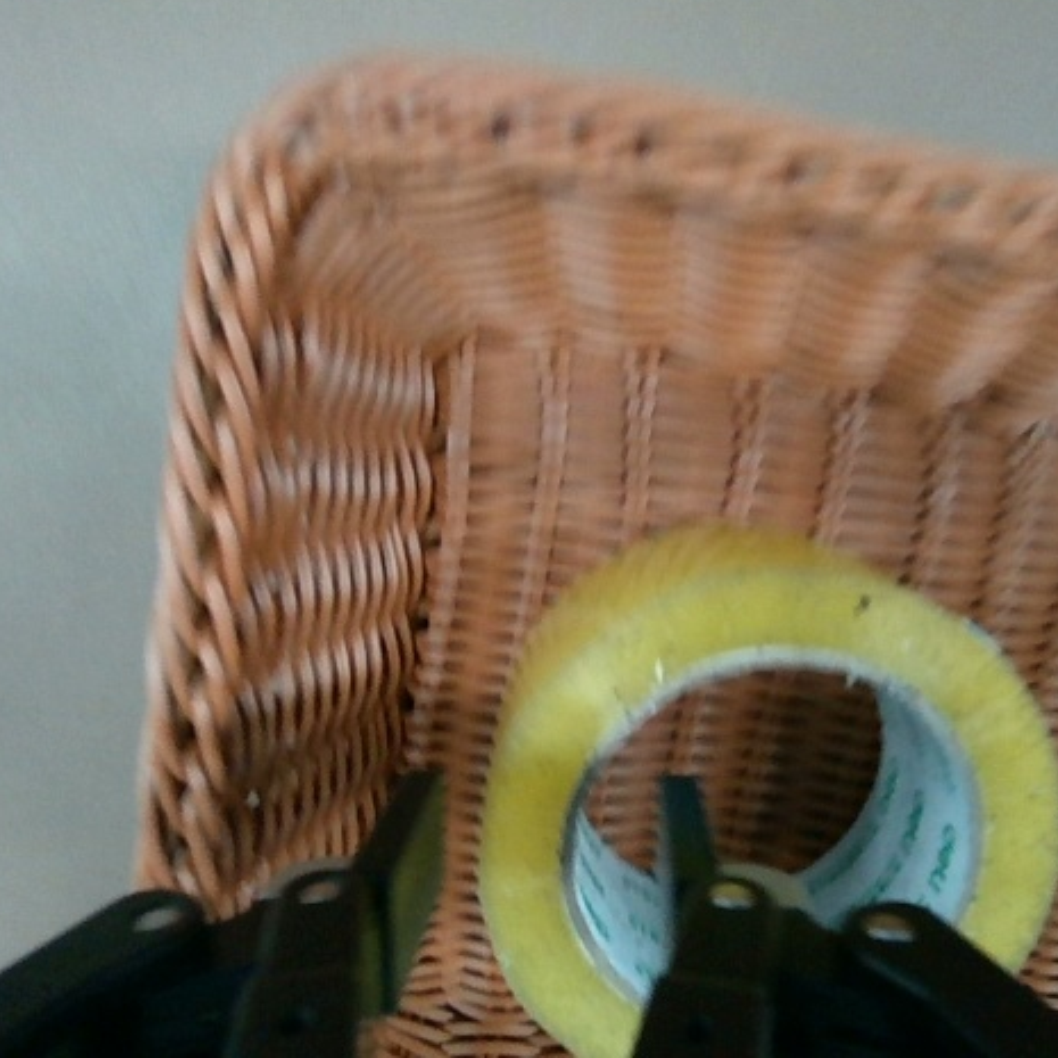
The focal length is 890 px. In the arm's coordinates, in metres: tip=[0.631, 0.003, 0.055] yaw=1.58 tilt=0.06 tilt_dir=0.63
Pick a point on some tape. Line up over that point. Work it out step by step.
Tape: at (779, 629)
Where the gripper would land: (547, 855)
Error right in the picture ≈ 0.042 m
Error up in the picture ≈ 0.043 m
Picture right, in the arm's axes = (cos(yaw), sin(yaw)) = (cos(1.58), sin(1.58)) = (-0.009, 1.000)
Picture up, in the arm's axes = (-sin(yaw), cos(yaw)) = (-1.000, -0.009)
Move = error right · picture right + error up · picture up = 0.042 · (-0.009, 1.000) + 0.043 · (-1.000, -0.009) = (-0.043, 0.042) m
New position = tip + move = (0.631, 0.003) + (-0.043, 0.042) = (0.588, 0.045) m
Length of the move = √((-0.043)² + 0.042²) = 0.060 m
Lined up to begin with (within 0.02 m)? 0.060 ≥ 0.02, so no
